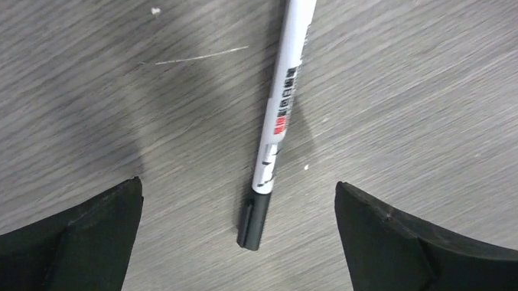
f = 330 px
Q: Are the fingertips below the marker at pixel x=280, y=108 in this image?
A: yes
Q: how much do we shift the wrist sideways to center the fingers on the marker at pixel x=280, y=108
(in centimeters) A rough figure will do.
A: 2 centimeters to the right
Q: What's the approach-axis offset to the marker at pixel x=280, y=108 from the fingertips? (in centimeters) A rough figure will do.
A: 2 centimeters
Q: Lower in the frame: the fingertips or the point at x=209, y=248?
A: the point at x=209, y=248
